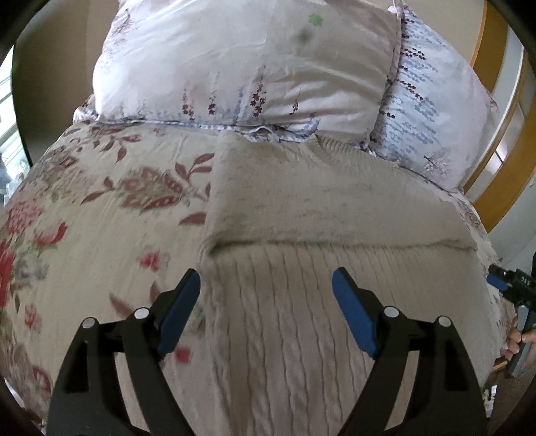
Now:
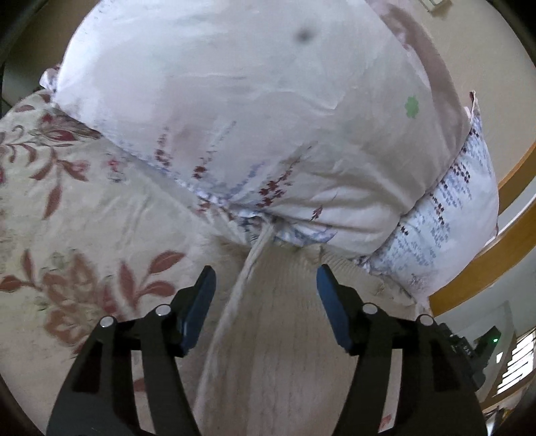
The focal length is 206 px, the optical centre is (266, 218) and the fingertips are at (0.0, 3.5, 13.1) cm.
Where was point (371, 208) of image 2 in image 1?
[336, 94]
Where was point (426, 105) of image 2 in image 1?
[328, 14]
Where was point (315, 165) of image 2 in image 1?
[273, 75]
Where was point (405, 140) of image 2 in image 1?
[325, 38]
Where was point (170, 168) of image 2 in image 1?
[194, 115]
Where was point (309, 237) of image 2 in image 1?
[304, 131]
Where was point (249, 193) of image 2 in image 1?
[245, 108]
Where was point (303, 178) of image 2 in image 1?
[271, 86]
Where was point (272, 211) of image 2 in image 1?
[266, 116]
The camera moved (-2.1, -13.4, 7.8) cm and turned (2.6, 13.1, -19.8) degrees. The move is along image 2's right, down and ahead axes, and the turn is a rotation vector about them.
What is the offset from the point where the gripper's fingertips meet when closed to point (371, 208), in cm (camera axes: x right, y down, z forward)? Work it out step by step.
In image 1: (336, 94)
Lens distortion: too large to triangulate
Depth ~ 22.1 cm
Right of the camera ~ 12.3 cm
Down from the camera ~ -1.2 cm
From the fingertips = (right, down, depth) - fingertips = (12.3, -1.2, 22.1) - (0.0, 3.5, 13.1) = (12.3, -4.7, 9.0) cm
If I closed now, would that point be between the fingertips? no
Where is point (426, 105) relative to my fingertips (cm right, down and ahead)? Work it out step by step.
In image 1: (328, 14)
Lens distortion: too large to triangulate
Depth ~ 13.9 cm
Right of the camera ~ 16.4 cm
Down from the camera ~ -11.7 cm
From the fingertips = (right, down, depth) - fingertips = (16.4, -11.7, 13.9) - (0.0, 3.5, 13.1) = (16.4, -15.2, 0.8) cm
If I closed now, would that point be between the fingertips? no
